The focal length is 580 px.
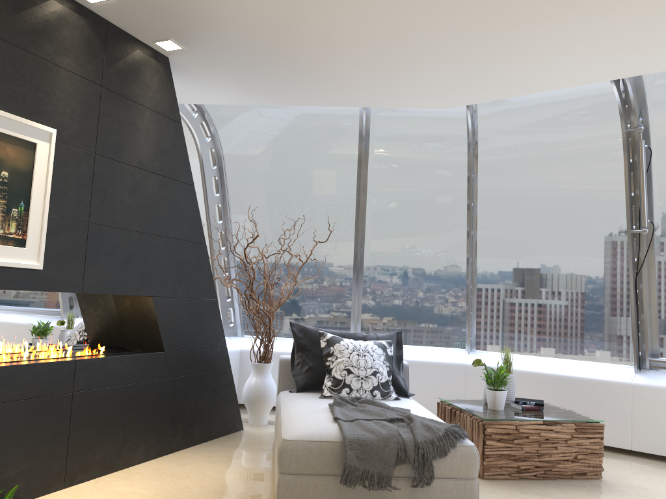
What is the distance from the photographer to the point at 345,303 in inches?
257

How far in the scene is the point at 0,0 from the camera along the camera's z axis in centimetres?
301

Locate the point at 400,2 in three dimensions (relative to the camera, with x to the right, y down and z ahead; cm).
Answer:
(38, -140, 327)

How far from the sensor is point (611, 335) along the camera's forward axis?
558cm

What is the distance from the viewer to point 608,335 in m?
5.59

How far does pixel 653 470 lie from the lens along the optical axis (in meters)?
4.56

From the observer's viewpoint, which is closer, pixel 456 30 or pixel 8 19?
pixel 8 19

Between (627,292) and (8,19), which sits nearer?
(8,19)

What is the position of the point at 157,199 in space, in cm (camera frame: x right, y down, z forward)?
(-125, -36, 412)

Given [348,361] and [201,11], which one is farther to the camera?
[348,361]

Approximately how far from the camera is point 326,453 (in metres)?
3.22

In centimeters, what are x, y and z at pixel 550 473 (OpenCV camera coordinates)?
(156, 161, 415)

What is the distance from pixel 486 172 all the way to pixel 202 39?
333 cm

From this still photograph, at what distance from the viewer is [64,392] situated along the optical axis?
341 cm

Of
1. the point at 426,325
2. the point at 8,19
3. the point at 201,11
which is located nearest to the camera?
the point at 8,19

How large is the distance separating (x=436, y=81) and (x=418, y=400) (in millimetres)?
3262

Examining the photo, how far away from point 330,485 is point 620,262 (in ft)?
12.1

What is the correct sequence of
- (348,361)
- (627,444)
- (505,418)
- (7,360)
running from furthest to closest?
1. (627,444)
2. (348,361)
3. (505,418)
4. (7,360)

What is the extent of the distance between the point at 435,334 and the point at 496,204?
1.61 m

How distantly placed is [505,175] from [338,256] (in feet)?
6.48

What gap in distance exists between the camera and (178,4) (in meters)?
3.43

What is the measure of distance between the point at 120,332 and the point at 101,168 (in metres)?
1.32

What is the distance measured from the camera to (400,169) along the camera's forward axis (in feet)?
20.3
